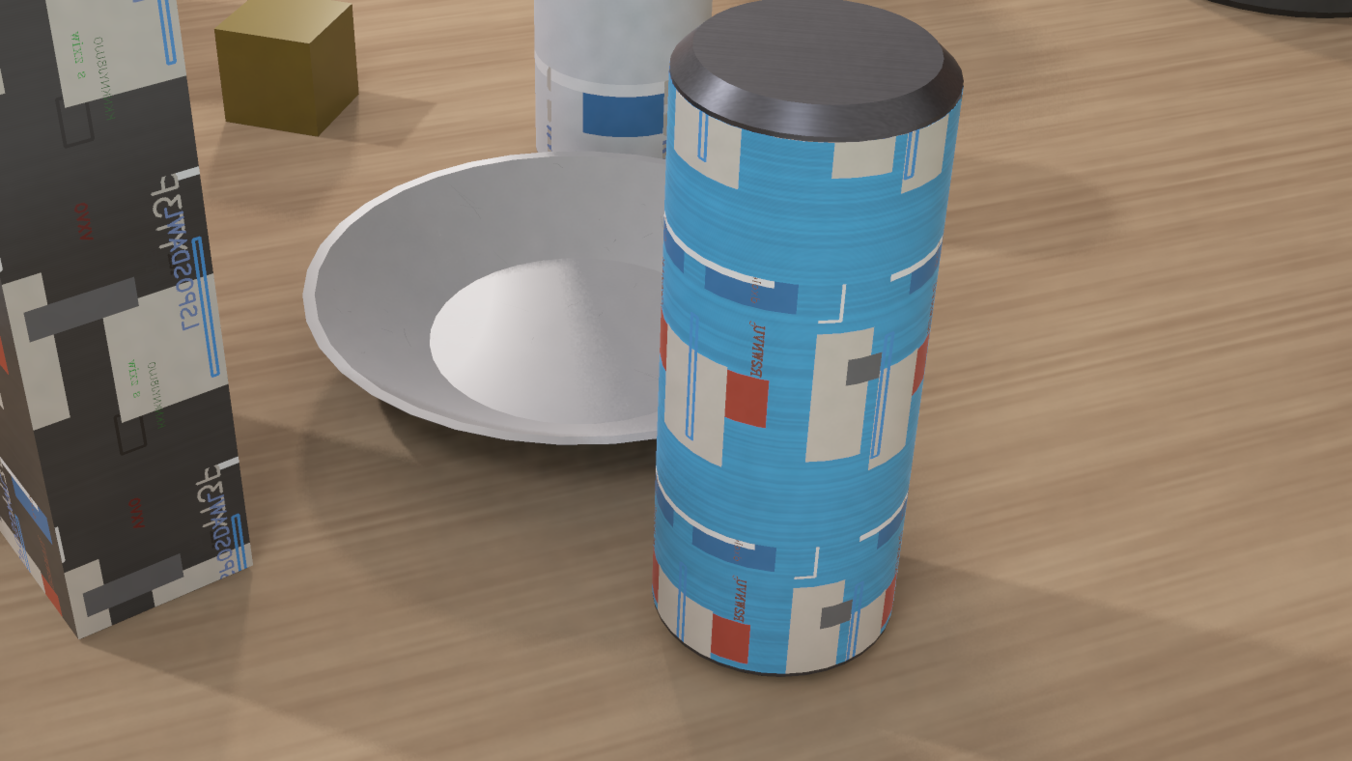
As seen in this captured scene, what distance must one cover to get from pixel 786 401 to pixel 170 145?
0.13 meters

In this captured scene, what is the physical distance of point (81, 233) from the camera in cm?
33.8

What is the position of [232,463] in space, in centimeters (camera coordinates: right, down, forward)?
(-9.5, 1.8, 38.7)

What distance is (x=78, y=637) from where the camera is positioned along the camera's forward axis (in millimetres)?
384

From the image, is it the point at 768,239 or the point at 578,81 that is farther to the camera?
the point at 578,81

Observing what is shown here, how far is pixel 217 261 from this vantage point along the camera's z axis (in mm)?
511

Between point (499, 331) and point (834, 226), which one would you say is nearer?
point (834, 226)

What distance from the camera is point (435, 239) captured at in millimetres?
501

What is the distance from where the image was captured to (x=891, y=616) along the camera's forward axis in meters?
0.40

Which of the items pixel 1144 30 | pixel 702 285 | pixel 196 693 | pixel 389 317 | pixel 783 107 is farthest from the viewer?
pixel 1144 30

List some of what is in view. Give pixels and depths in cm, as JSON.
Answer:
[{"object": "can", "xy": [795, 324], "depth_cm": 32.6}]

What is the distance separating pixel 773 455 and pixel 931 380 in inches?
5.49

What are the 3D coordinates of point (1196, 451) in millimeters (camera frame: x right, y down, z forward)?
(130, 18, 452)

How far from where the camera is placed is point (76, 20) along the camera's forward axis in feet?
1.04

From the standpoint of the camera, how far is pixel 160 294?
35.5 cm

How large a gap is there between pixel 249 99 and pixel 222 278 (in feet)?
0.30

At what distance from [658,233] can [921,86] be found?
8.10 inches

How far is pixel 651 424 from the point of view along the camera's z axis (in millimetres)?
433
